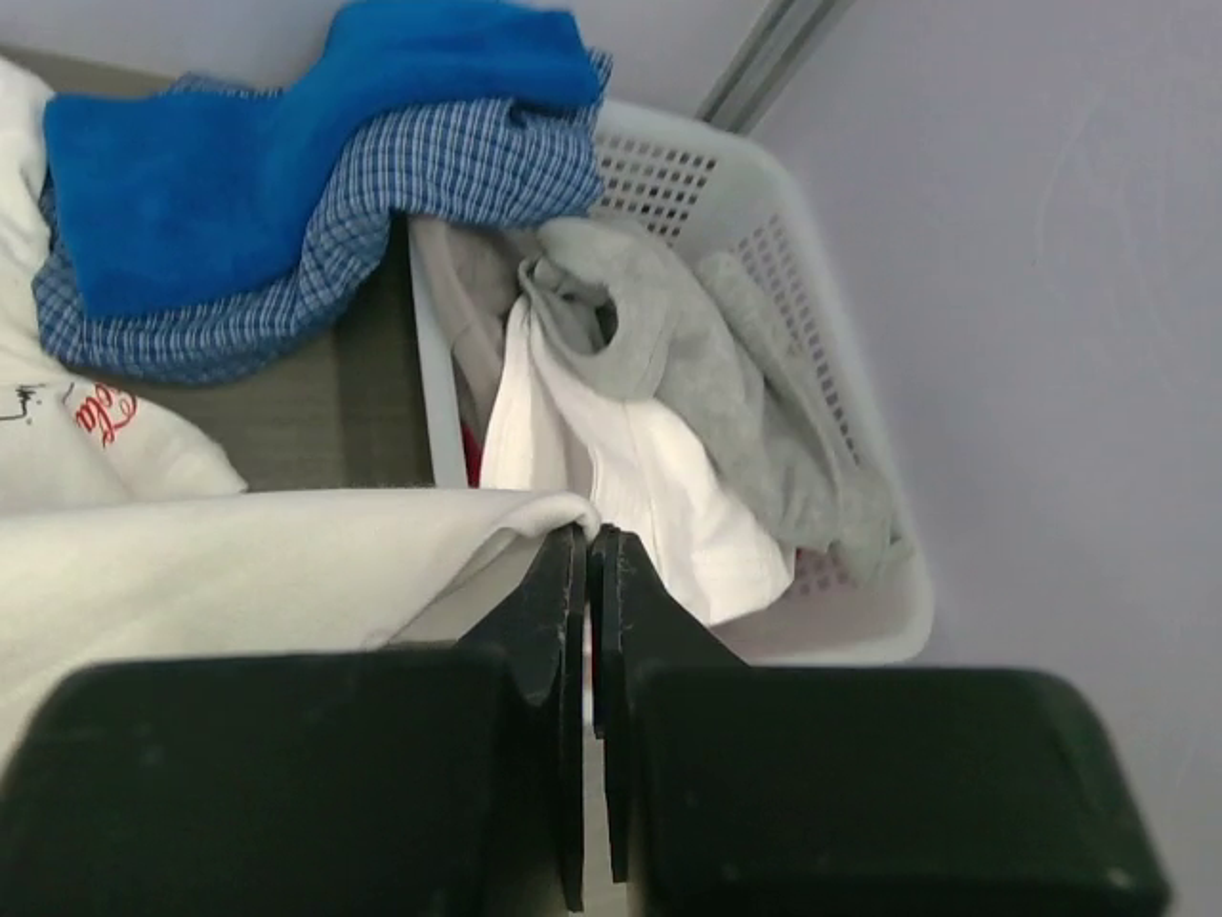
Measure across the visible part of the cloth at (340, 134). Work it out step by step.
Physical span ~ 26.5 cm
Edges: (60, 222), (586, 57)
Span in pixels = sqrt((586 - 60)**2 + (222 - 57)**2) = 551 px
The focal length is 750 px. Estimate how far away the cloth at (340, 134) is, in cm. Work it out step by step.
Depth = focal length * physical span / span in pixels = 750 * 26.5 / 551 = 36.1 cm
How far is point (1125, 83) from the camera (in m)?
0.323
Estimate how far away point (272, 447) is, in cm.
39.2
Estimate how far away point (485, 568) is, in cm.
15.4
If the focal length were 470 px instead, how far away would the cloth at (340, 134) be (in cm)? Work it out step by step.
Depth = focal length * physical span / span in pixels = 470 * 26.5 / 551 = 22.6 cm
